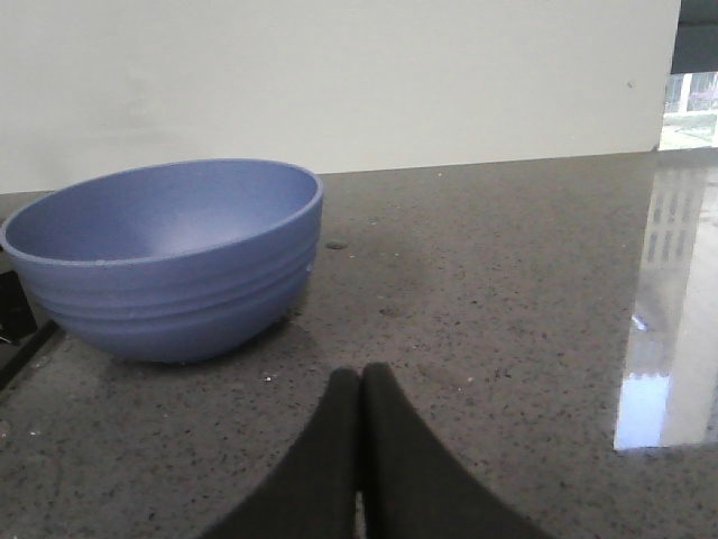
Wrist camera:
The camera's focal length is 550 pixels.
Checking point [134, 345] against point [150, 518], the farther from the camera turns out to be point [134, 345].
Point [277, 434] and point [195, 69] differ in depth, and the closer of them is point [277, 434].
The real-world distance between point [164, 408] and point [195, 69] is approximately 38.7 centimeters.
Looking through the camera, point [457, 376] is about 24.6 centimeters away.
